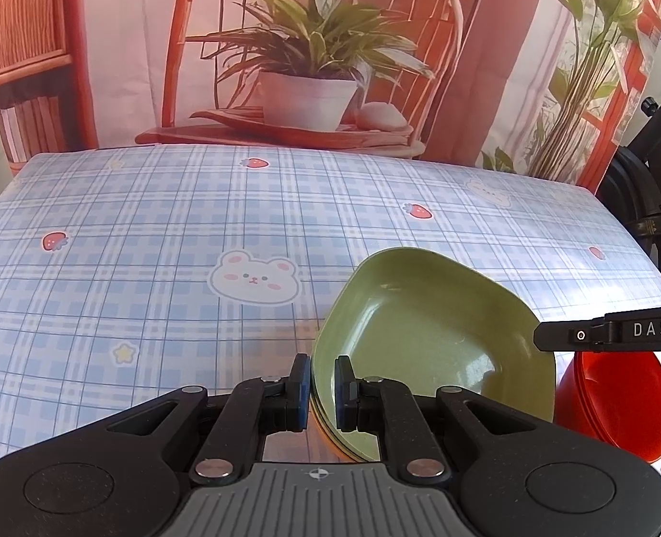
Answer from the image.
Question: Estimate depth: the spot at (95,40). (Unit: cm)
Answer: 33 centimeters

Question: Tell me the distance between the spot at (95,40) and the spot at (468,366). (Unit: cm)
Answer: 56 centimeters

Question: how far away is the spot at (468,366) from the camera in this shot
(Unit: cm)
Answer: 21 centimeters

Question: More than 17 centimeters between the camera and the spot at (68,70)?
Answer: Yes

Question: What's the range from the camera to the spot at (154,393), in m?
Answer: 0.19 meters

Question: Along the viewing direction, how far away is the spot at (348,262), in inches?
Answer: 12 inches

